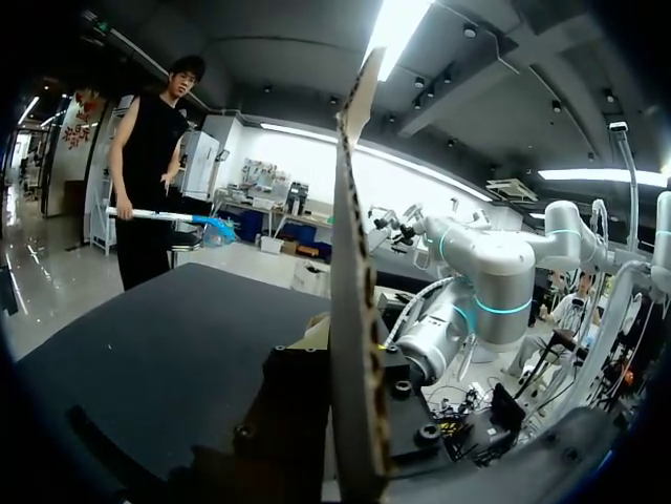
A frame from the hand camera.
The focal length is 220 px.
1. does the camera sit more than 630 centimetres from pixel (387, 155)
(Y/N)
N
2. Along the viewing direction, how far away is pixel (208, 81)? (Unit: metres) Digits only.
2.740
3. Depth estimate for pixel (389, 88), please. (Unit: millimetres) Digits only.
3006
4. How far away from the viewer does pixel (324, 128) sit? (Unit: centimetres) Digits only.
414.9
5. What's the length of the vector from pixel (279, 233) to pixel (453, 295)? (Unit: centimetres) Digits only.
430.3
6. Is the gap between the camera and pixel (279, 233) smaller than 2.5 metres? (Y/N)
N
